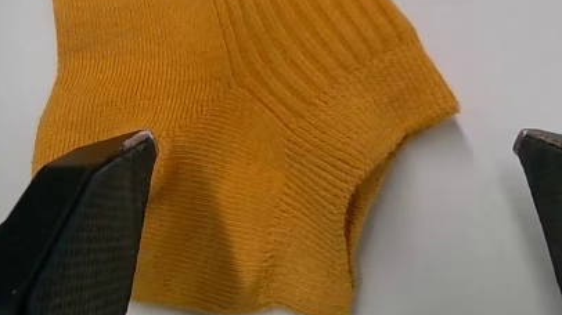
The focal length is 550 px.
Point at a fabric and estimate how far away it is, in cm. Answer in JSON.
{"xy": [218, 26], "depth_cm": 13.4}
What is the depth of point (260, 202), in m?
0.118
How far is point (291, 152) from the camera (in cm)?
12.1
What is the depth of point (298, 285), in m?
0.113
